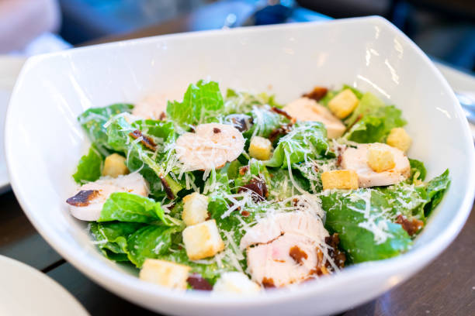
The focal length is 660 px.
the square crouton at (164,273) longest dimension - 2 cm
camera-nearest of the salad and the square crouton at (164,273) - the square crouton
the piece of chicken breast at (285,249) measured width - 4 cm
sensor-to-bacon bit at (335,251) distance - 30 cm
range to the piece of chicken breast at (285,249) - 30 cm
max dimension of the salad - 19 cm
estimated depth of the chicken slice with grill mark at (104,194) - 33 cm
